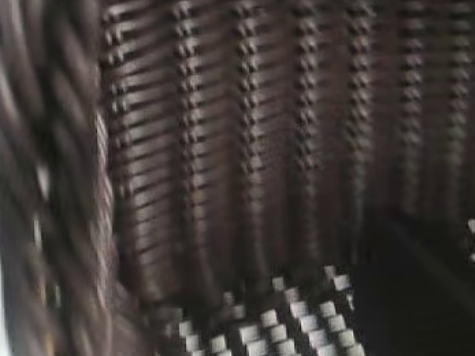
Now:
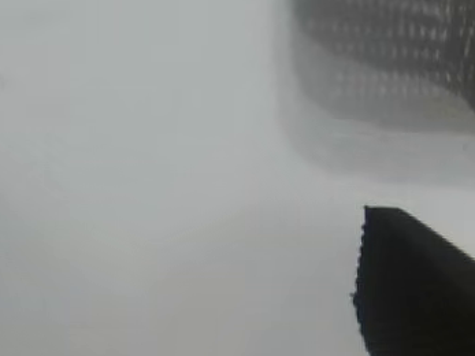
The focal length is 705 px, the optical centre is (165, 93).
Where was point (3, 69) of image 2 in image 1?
out of view
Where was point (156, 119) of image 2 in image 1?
out of view
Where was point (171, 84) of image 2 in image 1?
out of view
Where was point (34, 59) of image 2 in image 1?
out of view
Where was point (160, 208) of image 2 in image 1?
out of view
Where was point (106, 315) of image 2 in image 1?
out of view
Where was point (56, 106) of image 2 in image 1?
out of view
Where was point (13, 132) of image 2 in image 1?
out of view
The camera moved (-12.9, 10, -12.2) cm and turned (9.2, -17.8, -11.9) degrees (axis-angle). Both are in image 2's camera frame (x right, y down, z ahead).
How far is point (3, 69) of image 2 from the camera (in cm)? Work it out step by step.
Match in image 1: out of view, so can't triangulate
Depth ≈ 34.8 cm
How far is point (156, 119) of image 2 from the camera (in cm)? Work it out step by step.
Match in image 1: out of view, so can't triangulate
Depth ≈ 35.3 cm
